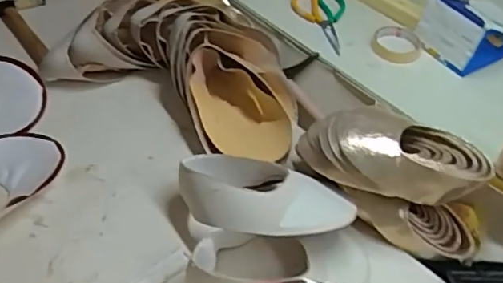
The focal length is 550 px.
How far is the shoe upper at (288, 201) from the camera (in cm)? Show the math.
Edge pixels: (178, 186), (356, 213)
True span ~ 24.5 cm
Span in pixels = sqrt((356 - 178)**2 + (213 - 186)**2) = 180 px
Distance = focal length * true span / span in pixels = 550 * 24.5 / 180 = 74.9 cm
